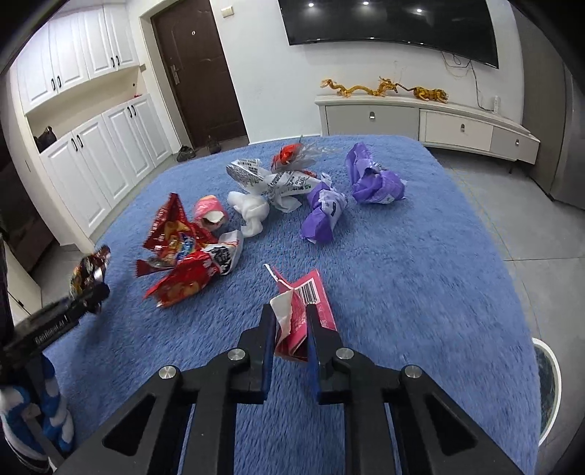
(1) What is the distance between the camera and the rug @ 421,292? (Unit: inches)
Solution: 5.7 inches
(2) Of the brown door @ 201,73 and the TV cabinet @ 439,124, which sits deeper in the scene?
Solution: the brown door
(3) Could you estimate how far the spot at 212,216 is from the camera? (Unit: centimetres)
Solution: 21.5 centimetres
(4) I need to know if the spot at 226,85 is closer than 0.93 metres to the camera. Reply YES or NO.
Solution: NO
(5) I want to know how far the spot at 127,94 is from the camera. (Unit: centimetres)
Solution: 147.1 centimetres
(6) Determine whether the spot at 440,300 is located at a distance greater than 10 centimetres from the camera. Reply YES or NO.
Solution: YES
